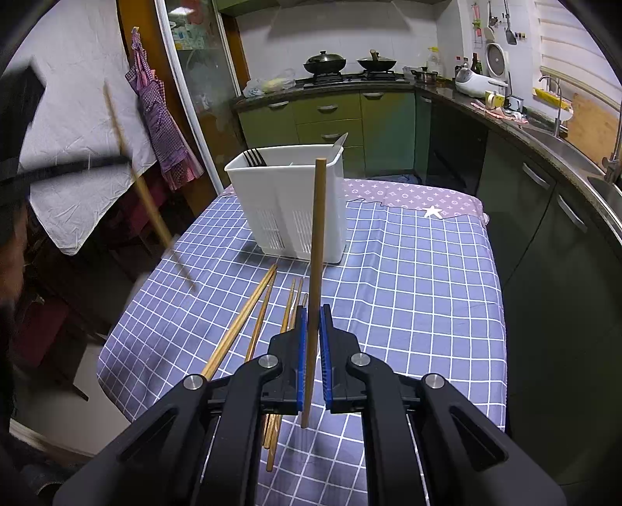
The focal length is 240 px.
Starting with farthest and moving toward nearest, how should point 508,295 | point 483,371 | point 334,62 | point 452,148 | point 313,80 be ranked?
point 313,80 > point 334,62 > point 452,148 > point 508,295 > point 483,371

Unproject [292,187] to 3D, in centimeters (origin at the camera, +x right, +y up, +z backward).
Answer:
(-1.9, 8.0, -26.8)

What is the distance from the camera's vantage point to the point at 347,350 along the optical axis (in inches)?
3.45

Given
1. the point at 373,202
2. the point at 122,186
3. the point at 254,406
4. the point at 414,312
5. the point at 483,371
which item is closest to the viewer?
the point at 254,406

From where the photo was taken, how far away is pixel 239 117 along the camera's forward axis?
1.498 m

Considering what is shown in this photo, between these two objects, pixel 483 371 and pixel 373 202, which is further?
pixel 373 202

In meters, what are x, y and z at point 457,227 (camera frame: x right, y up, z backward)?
(0.264, 0.053, -0.364)

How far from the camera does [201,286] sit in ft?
1.205

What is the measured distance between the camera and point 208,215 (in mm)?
522

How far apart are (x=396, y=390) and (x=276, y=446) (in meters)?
0.214

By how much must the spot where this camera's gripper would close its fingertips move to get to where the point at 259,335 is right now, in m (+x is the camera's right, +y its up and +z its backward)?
(-0.065, -0.065, -0.163)

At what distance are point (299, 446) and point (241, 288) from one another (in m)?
0.237

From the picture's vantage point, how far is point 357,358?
79 millimetres

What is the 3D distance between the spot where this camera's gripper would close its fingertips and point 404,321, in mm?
189

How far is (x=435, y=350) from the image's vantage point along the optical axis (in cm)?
23.6

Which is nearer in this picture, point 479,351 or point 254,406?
point 254,406

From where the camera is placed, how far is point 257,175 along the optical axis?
0.884 ft

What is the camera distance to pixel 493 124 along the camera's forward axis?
0.590 metres

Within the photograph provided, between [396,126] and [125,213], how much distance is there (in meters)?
1.885

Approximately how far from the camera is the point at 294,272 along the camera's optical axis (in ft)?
1.167

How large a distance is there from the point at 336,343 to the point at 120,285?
1.946m

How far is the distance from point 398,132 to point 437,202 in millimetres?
1446

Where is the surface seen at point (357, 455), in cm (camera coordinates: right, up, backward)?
(4.9, -19.8, -17.5)

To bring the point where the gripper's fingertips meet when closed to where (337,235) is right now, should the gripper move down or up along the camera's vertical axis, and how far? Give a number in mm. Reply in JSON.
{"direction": "up", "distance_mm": 64}

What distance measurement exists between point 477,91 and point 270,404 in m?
1.591

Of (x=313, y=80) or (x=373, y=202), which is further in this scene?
(x=313, y=80)

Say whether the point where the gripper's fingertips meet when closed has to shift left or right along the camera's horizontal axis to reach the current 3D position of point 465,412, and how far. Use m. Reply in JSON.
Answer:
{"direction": "right", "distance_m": 0.046}
